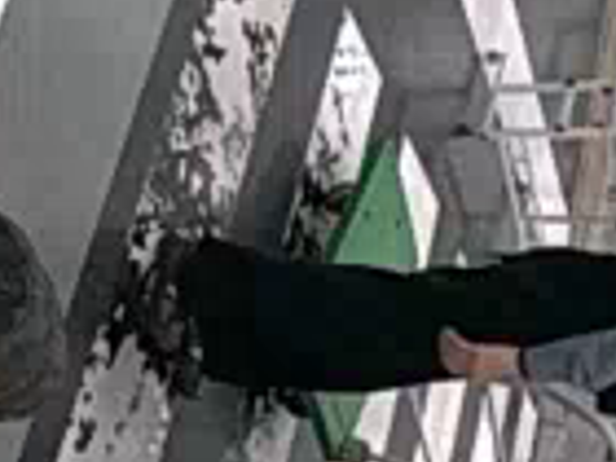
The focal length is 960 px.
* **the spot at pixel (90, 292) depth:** 1.95 m
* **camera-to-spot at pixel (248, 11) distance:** 2.54 m
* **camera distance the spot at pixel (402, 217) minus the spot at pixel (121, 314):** 1.16 m
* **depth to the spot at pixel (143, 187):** 2.13 m
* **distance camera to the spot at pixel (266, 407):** 2.79 m
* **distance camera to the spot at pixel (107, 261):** 2.02 m
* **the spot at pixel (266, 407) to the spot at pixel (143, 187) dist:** 0.93 m
